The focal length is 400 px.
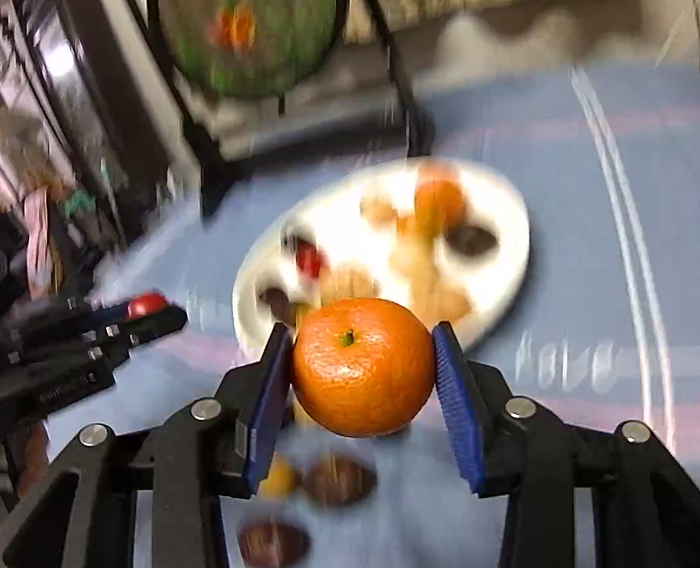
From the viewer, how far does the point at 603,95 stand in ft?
1.239

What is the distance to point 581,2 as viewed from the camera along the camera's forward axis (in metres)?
0.674

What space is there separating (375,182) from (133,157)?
56.49 inches

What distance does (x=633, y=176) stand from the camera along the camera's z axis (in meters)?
0.277

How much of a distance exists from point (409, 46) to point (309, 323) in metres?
1.077

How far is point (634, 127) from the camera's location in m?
0.316

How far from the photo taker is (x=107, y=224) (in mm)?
1760

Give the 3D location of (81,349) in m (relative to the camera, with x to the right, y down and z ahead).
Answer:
(-0.127, 0.035, 0.157)

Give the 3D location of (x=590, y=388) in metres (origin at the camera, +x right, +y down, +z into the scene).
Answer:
(0.137, 0.065, 0.195)

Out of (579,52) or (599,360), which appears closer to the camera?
(599,360)

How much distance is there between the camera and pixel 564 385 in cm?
20.6

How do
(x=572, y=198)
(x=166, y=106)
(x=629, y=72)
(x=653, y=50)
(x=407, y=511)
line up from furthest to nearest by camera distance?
(x=166, y=106) → (x=653, y=50) → (x=629, y=72) → (x=572, y=198) → (x=407, y=511)

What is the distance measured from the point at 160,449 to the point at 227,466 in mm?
13

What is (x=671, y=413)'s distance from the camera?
15.5 cm

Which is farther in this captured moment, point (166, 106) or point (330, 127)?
point (166, 106)

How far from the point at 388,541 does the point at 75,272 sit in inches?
86.77

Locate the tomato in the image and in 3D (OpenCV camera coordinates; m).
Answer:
(146,305), at (-0.126, 0.016, 0.224)

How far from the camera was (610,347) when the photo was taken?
20.4cm
